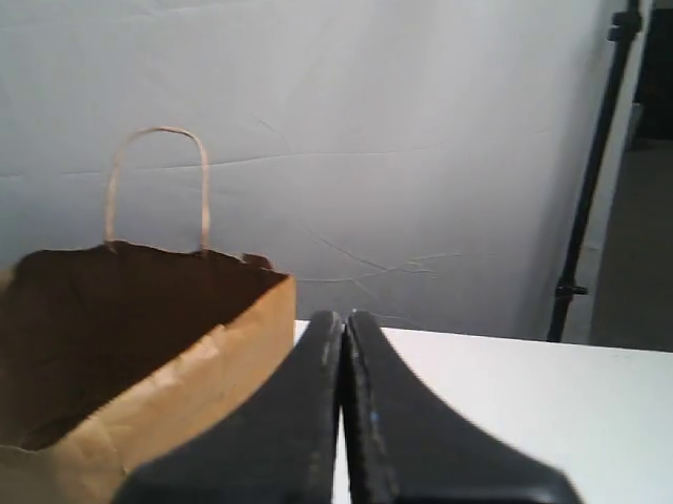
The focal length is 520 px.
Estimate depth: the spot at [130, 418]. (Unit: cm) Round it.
Estimated at 28 centimeters.

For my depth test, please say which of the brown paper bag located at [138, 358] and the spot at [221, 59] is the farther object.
the spot at [221, 59]

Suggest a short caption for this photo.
Open paper bag beside a gripper

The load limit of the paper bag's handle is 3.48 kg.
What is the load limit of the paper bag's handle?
3.48 kg

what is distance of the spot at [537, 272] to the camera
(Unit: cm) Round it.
Roughly 91 centimeters from the viewpoint.

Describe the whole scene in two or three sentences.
An open brown paper bag with a looped handle lies on the left of a white surface. Dark gripper fingers reach in from the bottom of the view. Behind them is a wrinkled grey-white sheet or panel, with a black vertical pole on the right.

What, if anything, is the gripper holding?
The gripper isn't holding anything.

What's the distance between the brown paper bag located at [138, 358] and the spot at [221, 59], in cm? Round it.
54 centimeters or so.

